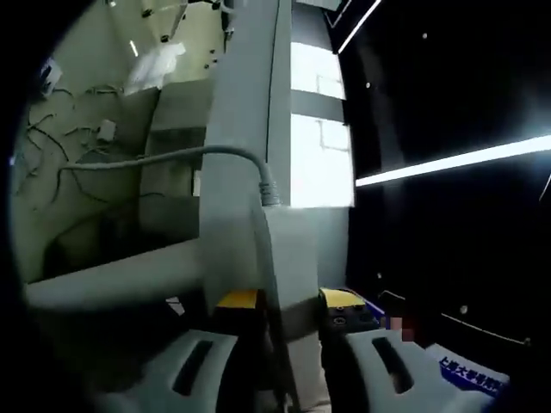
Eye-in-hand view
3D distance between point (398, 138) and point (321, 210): 1.80 m
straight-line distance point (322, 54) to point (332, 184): 3.41 m
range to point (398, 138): 2.21 m
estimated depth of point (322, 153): 3.22 m
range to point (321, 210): 3.21 m
